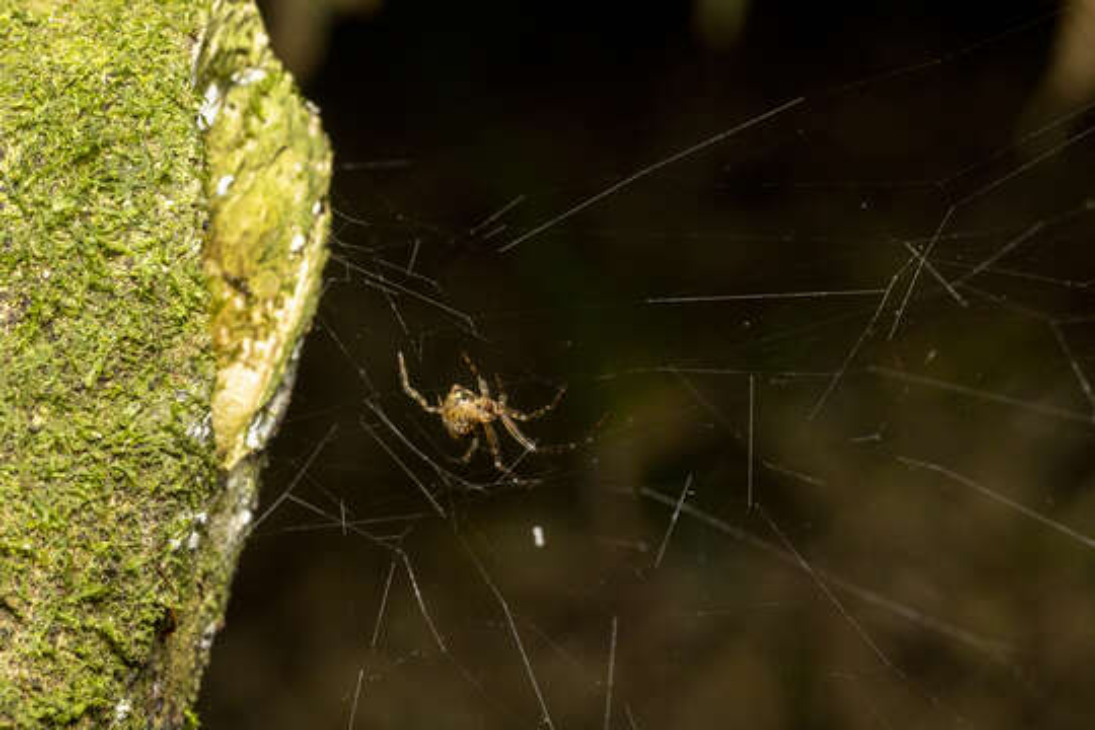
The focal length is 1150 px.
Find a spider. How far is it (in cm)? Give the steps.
Position in the image: (479, 412)
Opposite edges: (404, 386), (542, 447)
Size in pixels = √((542 − 404)² + (447 − 386)²) = 151 px
Actual size ≈ 1.6 cm
Depth = focal length × actual size ÷ size in pixels = 1150 × 1.6 ÷ 151 = 12.2 cm
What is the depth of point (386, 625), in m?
0.13
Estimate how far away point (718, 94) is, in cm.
10.8
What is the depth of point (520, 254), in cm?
11.5
